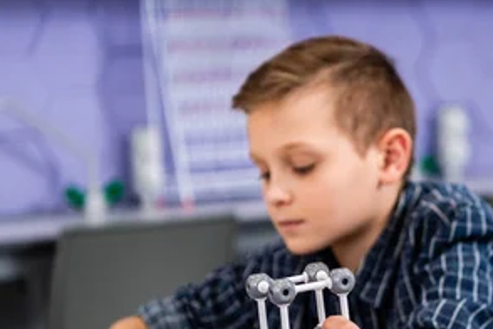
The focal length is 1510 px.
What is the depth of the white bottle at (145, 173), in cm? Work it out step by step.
Opposite edges: (145, 125), (149, 210)
Actual span ≈ 21.5 cm
Span in pixels = √((149 − 145)² + (210 − 125)²) = 85 px
Depth = focal length × actual span / span in pixels = 1510 × 21.5 / 85 = 381.9 cm
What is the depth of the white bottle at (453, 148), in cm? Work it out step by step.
Opposite edges: (453, 104), (452, 181)
Actual span ≈ 21.8 cm
Span in pixels = √((453 − 452)² + (181 − 104)²) = 77 px
Depth = focal length × actual span / span in pixels = 1510 × 21.8 / 77 = 427.5 cm
